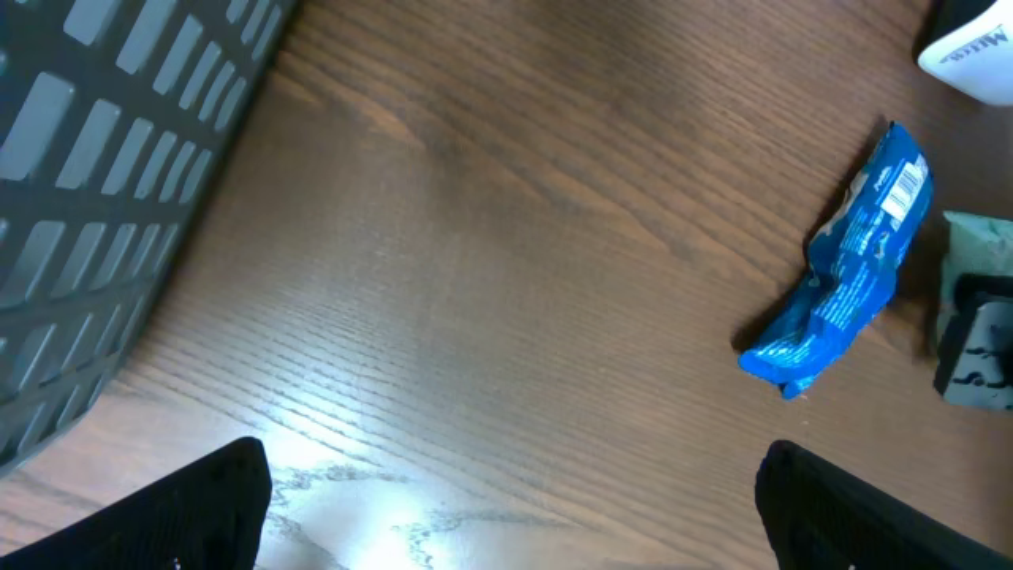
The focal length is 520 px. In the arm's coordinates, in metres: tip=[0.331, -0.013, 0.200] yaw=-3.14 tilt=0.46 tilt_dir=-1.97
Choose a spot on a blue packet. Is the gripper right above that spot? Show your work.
Blue packet: at (860, 244)
Going straight down, the gripper lands at: (438, 332)
Error right in the image: about 0.242 m
Error up in the image: about 0.055 m
Image right, in the arm's axes = (cos(yaw), sin(yaw)) = (cos(-3.14), sin(-3.14)) = (-1.000, -0.002)
Image up, in the arm's axes = (-sin(yaw), cos(yaw)) = (0.002, -1.000)
Move = error right * image right + error up * image up = 0.242 * (-1.000, -0.002) + 0.055 * (0.002, -1.000) = (-0.242, -0.055) m
Target = tip + move = (0.331, -0.013) + (-0.242, -0.055) = (0.089, -0.068) m
Distance to move = sqrt((-0.242)^2 + (-0.055)^2) = 0.248 m
Lined up (within 0.02 m)? 0.248 >= 0.02, so no
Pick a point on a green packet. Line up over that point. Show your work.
Green packet: at (978, 255)
Going straight down, the gripper lands at: (438, 332)
Error right in the image: about 0.351 m
Error up in the image: about 0.051 m
Image right, in the arm's axes = (cos(yaw), sin(yaw)) = (cos(-3.14), sin(-3.14)) = (-1.000, -0.002)
Image up, in the arm's axes = (-sin(yaw), cos(yaw)) = (0.002, -1.000)
Move = error right * image right + error up * image up = 0.351 * (-1.000, -0.002) + 0.051 * (0.002, -1.000) = (-0.351, -0.052) m
Target = tip + move = (0.331, -0.013) + (-0.351, -0.052) = (-0.020, -0.065) m
Distance to move = sqrt((-0.351)^2 + (-0.052)^2) = 0.355 m
Lined up before the move (within 0.02 m)? 0.355 >= 0.02, so no
